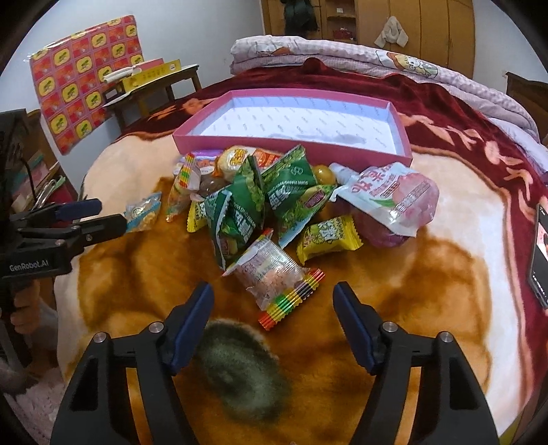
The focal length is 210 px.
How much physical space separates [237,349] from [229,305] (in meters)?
0.03

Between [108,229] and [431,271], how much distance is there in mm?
250

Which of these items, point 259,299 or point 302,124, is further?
point 302,124

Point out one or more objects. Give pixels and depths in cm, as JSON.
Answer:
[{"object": "rainbow-edged packet", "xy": [274, 277], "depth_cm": 12.3}]

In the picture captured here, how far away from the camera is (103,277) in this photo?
0.15m

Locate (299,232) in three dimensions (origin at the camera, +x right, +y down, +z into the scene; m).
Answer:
(0.017, 0.002, 0.151)

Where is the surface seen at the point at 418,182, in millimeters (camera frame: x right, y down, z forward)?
(107, -36, 129)

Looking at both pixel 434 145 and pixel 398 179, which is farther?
pixel 434 145

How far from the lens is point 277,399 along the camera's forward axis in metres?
0.09

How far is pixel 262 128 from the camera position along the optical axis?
26.5 cm

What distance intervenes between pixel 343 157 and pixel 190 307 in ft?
0.58

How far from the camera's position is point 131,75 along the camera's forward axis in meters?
0.76

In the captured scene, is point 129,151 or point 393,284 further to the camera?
point 129,151

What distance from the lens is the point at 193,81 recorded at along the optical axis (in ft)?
3.86

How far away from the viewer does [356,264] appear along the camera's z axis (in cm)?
14.1

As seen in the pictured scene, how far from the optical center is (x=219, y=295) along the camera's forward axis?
0.447 feet

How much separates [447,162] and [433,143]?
1.98 inches

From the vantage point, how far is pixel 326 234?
136 mm
